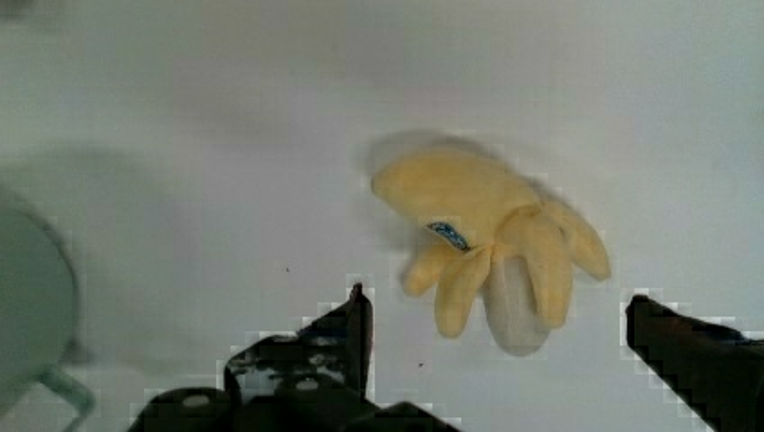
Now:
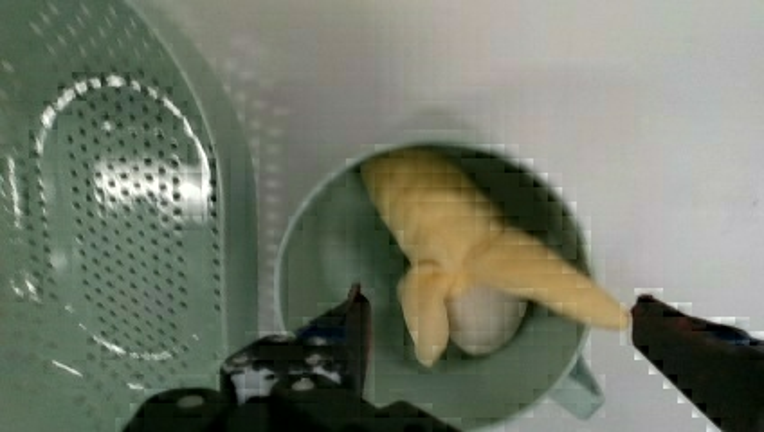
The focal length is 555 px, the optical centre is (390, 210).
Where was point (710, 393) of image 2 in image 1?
on the gripper
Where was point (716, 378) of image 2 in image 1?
on the gripper
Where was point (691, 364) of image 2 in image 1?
on the gripper
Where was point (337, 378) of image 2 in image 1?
on the gripper
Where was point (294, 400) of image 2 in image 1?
on the gripper
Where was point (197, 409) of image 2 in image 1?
on the gripper
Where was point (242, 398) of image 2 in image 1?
on the gripper
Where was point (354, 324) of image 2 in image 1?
on the gripper
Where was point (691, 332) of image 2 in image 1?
on the gripper
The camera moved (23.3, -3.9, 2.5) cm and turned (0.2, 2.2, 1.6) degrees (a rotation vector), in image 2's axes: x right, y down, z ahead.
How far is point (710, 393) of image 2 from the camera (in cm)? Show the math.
In image 1: it moves with the camera, so can't triangulate
Estimated depth ≈ 13.0 cm
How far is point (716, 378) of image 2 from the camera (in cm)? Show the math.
In image 1: it moves with the camera, so can't triangulate
Estimated depth ≈ 12.8 cm
